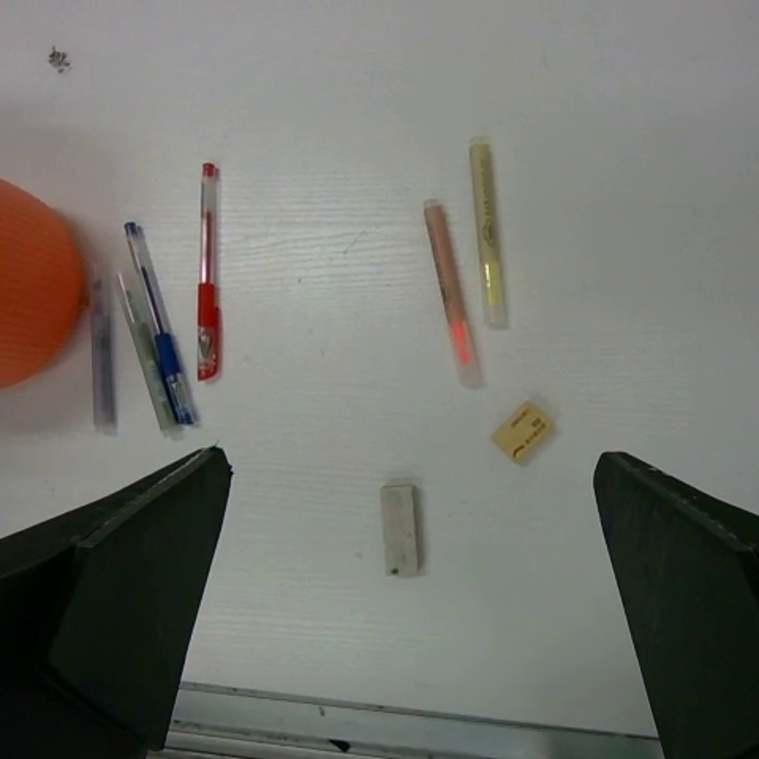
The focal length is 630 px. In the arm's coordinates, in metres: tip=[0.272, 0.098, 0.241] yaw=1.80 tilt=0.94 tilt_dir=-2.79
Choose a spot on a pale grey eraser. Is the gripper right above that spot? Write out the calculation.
Pale grey eraser: pixel (397, 497)
Where the gripper would land: (478, 437)
Error right in the picture ≈ -0.049 m
Error up in the picture ≈ -0.036 m
Picture right, in the arm's axes = (cos(yaw), sin(yaw)) = (cos(1.80), sin(1.80)) = (-0.227, 0.974)
Picture up, in the arm's axes = (-sin(yaw), cos(yaw)) = (-0.974, -0.227)
Move = error right × picture right + error up × picture up = -0.049 × (-0.227, 0.974) + (-0.036) × (-0.974, -0.227) = (0.046, -0.040) m
Target = tip + move = (0.272, 0.098) + (0.046, -0.040) = (0.318, 0.058) m
Length of the move = √(0.046² + (-0.040)²) = 0.061 m
Lined up (within 0.02 m)? 0.061 ≥ 0.02, so no
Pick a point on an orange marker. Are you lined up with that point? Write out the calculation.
Orange marker: pixel (435, 217)
Where the gripper would land: (478, 437)
Error right in the picture ≈ -0.024 m
Error up in the picture ≈ 0.138 m
Picture right, in the arm's axes = (cos(yaw), sin(yaw)) = (cos(1.80), sin(1.80)) = (-0.227, 0.974)
Picture up, in the arm's axes = (-sin(yaw), cos(yaw)) = (-0.974, -0.227)
Move = error right × picture right + error up × picture up = -0.024 × (-0.227, 0.974) + 0.138 × (-0.974, -0.227) = (-0.129, -0.055) m
Target = tip + move = (0.272, 0.098) + (-0.129, -0.055) = (0.143, 0.043) m
Length of the move = √((-0.129)² + (-0.055)²) = 0.140 m
Lined up (within 0.02 m)? 0.140 ≥ 0.02, so no
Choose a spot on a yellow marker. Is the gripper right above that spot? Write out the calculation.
Yellow marker: pixel (484, 198)
Where the gripper would land: (478, 437)
Error right in the picture ≈ 0.007 m
Error up in the picture ≈ 0.148 m
Picture right, in the arm's axes = (cos(yaw), sin(yaw)) = (cos(1.80), sin(1.80)) = (-0.227, 0.974)
Picture up, in the arm's axes = (-sin(yaw), cos(yaw)) = (-0.974, -0.227)
Move = error right × picture right + error up × picture up = 0.007 × (-0.227, 0.974) + 0.148 × (-0.974, -0.227) = (-0.146, -0.027) m
Target = tip + move = (0.272, 0.098) + (-0.146, -0.027) = (0.126, 0.071) m
Length of the move = √((-0.146)² + (-0.027)²) = 0.148 m
Lined up (within 0.02 m)? 0.148 ≥ 0.02, so no
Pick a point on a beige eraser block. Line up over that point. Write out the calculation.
Beige eraser block: pixel (530, 426)
Where the gripper would land: (478, 437)
Error right in the picture ≈ 0.031 m
Error up in the picture ≈ 0.007 m
Picture right, in the arm's axes = (cos(yaw), sin(yaw)) = (cos(1.80), sin(1.80)) = (-0.227, 0.974)
Picture up, in the arm's axes = (-sin(yaw), cos(yaw)) = (-0.974, -0.227)
Move = error right × picture right + error up × picture up = 0.031 × (-0.227, 0.974) + 0.007 × (-0.974, -0.227) = (-0.014, 0.029) m
Target = tip + move = (0.272, 0.098) + (-0.014, 0.029) = (0.258, 0.127) m
Length of the move = √((-0.014)² + 0.029²) = 0.032 m
Lined up before the move (within 0.02 m)? 0.032 ≥ 0.02, so no
